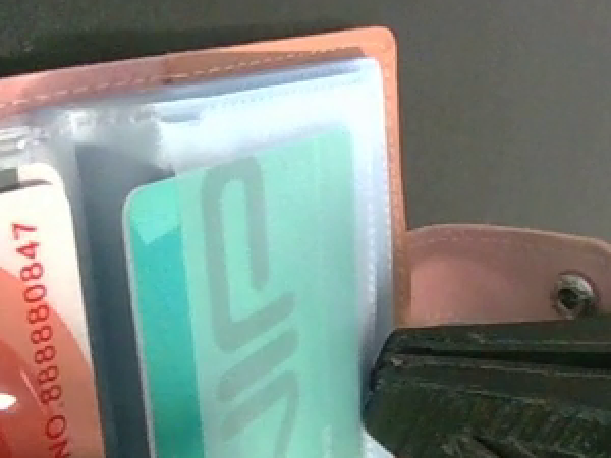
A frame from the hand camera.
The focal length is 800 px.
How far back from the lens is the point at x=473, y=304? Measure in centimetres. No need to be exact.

16 centimetres

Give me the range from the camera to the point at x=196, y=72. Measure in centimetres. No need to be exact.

11 centimetres

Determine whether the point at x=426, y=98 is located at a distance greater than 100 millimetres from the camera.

yes

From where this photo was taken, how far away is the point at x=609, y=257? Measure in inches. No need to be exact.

6 inches

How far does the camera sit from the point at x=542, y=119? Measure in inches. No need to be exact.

9 inches

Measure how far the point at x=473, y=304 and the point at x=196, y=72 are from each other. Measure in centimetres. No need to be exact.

8 centimetres

